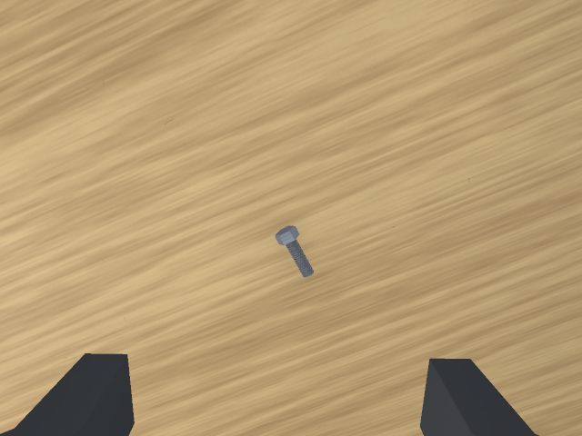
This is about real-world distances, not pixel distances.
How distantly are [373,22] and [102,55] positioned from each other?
3.70 inches

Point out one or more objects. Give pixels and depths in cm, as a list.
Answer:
- bolt (295,249): 15.5 cm

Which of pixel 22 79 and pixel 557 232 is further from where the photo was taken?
pixel 557 232

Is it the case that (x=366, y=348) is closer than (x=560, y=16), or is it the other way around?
(x=560, y=16)

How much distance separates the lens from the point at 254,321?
0.170m

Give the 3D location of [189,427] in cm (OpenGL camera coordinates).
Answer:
(-4.7, -9.7, -18.6)

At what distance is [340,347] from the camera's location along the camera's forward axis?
6.88 inches

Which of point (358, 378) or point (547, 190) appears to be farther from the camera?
point (358, 378)

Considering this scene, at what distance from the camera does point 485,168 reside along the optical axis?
153mm

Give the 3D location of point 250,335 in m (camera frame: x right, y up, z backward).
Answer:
(-0.017, -0.051, -0.172)

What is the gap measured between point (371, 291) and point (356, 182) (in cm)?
4.7

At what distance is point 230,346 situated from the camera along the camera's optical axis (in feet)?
0.569

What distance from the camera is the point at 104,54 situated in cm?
13.8

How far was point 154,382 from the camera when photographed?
178 millimetres

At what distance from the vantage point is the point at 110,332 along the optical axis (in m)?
0.170

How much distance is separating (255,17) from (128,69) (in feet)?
0.157

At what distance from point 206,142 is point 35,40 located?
0.215ft

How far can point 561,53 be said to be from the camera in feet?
0.463
